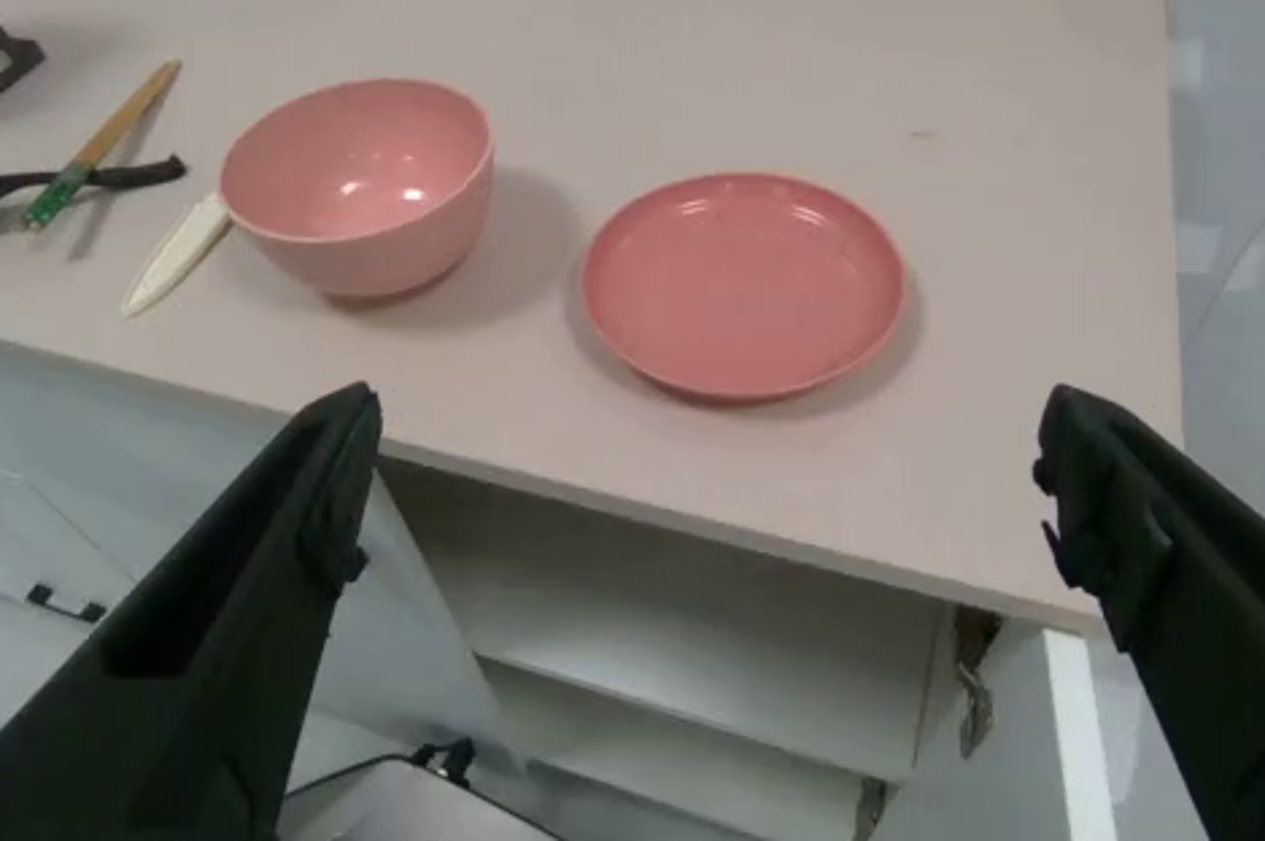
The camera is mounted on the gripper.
Question: Not the length, the width: how wide is the pink bowl (cm)?
Answer: 14.4 cm.

Question: In this picture, how far from the camera is the pink plate (cm)?
Answer: 48.4 cm.

Question: What depth does the camera see the pink bowl at (cm)?
Answer: 52.2 cm.

Question: what's the real distance the pink plate to the pink bowl
(Unit: cm)
Answer: 23.8 cm.

